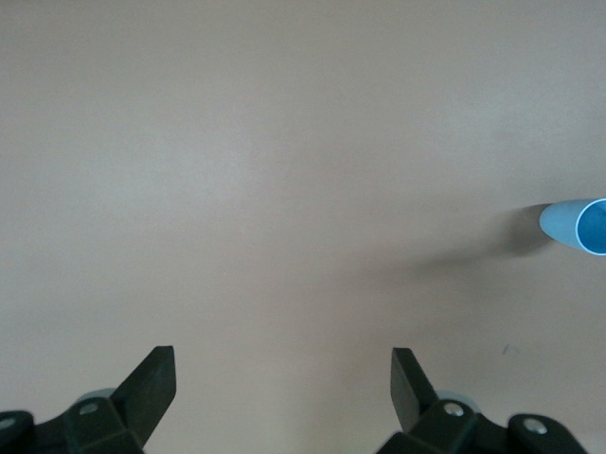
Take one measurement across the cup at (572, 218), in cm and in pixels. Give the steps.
Actual size ≈ 7.0 cm
Endpoints: (572, 200), (572, 247)
Size in pixels = 247 − 200 = 47 px
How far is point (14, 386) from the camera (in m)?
0.658
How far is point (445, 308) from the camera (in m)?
0.619
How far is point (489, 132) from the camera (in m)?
0.581
